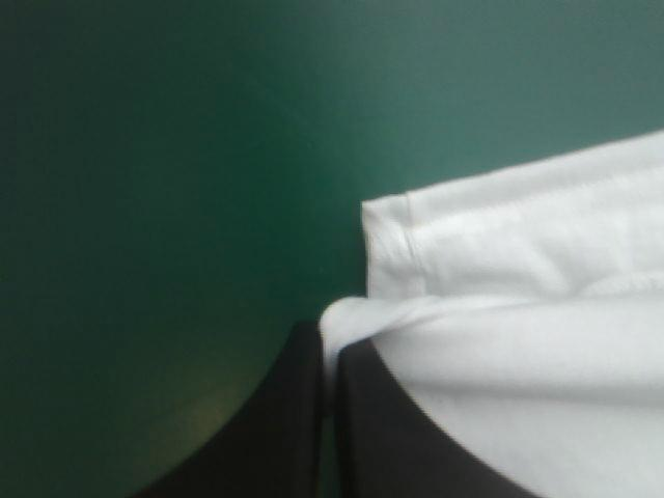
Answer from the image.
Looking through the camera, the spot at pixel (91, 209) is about 0.199 meters away.
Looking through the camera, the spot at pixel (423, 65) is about 0.182 meters away.
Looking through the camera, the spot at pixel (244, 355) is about 0.182 meters away.
